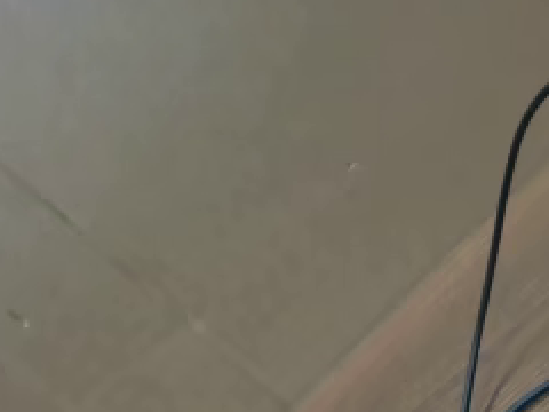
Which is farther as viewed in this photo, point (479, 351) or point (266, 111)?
point (266, 111)

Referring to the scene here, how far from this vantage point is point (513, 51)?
1.918 feet

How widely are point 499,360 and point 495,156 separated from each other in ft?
0.697

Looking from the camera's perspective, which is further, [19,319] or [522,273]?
[19,319]

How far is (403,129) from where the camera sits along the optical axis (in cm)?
60.2

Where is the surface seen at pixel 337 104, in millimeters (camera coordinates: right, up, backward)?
(51, 80, -600)

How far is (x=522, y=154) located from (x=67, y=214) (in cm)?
37.7

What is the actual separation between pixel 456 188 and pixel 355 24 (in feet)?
0.510

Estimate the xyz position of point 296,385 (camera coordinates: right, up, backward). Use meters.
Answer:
(0.020, -0.163, -0.661)

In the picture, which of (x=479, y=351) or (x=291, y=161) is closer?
(x=479, y=351)

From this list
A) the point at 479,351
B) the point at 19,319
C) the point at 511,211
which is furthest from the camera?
the point at 19,319

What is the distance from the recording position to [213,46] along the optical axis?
1.942 feet

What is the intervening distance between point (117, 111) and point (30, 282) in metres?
0.167

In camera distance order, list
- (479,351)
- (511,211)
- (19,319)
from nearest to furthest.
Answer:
(479,351) → (511,211) → (19,319)

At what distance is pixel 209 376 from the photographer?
2.167 ft

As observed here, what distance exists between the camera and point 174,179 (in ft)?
2.030

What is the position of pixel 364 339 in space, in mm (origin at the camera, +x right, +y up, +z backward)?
(79, -117, -637)

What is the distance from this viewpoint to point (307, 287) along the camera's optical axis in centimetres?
63.8

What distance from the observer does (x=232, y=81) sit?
59.8 cm

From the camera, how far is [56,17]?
59.0 cm

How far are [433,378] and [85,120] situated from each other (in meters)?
0.337

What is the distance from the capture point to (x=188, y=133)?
0.609 metres

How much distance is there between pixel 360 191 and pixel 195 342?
0.643ft
